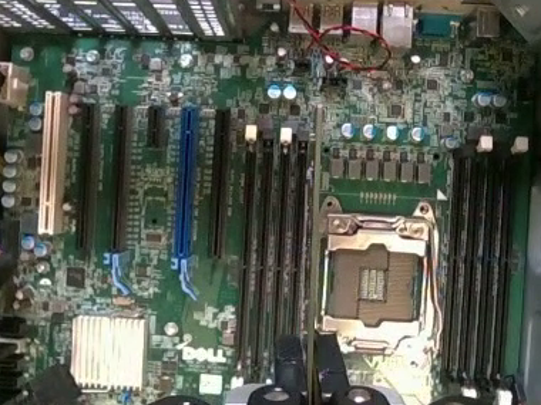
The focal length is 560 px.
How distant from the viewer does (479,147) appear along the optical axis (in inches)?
12.67

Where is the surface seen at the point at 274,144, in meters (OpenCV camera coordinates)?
(0.002, -0.035, 0.332)

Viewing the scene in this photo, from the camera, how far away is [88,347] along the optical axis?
0.340 meters

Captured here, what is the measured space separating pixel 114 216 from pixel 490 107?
0.235m

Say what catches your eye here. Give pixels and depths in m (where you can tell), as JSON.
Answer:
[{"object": "motherboard", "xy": [164, 314], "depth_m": 0.344}, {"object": "CPU socket", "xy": [377, 279], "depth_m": 0.338}, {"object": "ram", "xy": [313, 216]}]

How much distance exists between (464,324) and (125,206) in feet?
0.707

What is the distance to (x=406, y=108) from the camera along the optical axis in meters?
0.338

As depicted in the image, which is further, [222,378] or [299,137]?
[222,378]

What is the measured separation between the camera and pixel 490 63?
13.25 inches

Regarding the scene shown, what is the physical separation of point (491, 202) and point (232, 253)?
0.158 meters

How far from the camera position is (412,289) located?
0.338 metres

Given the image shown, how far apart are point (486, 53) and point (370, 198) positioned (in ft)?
0.366

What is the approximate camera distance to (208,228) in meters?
0.341

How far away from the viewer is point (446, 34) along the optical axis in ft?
1.095

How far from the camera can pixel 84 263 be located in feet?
1.132

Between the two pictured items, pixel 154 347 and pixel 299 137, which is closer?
pixel 299 137

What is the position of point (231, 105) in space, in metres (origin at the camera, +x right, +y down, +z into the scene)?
(-0.024, -0.059, 0.341)
